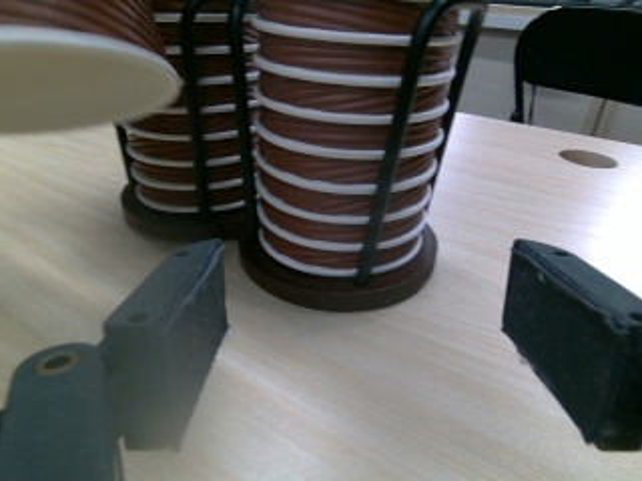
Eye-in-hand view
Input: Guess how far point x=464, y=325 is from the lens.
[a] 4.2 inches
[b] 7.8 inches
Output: b
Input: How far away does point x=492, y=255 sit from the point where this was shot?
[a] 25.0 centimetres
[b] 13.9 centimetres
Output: a
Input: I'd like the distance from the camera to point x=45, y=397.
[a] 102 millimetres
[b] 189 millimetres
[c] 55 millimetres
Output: c
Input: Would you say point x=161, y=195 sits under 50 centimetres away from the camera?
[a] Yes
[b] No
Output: a
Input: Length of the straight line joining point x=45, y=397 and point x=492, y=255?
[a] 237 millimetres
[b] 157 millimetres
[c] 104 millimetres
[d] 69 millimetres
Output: a
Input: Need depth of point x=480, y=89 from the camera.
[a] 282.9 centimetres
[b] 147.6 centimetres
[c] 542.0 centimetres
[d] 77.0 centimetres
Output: b
